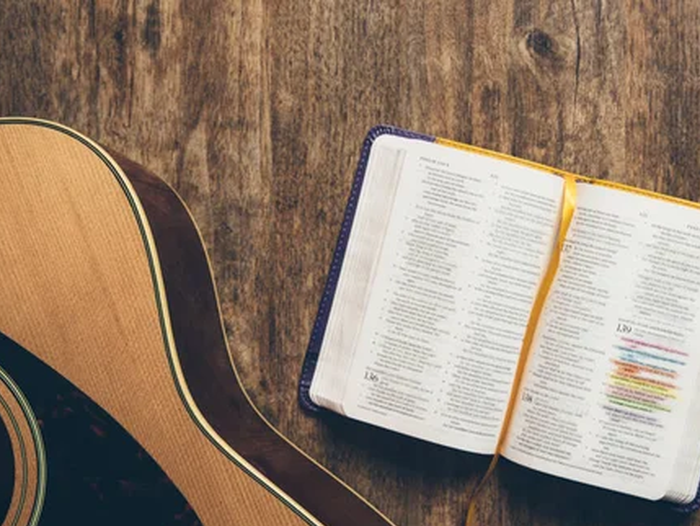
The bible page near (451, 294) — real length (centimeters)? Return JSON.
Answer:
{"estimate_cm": 15.3}
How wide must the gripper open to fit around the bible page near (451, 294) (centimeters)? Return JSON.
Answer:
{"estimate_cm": 8.4}
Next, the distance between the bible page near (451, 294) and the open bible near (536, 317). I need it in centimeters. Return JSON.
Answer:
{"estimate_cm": 4.7}
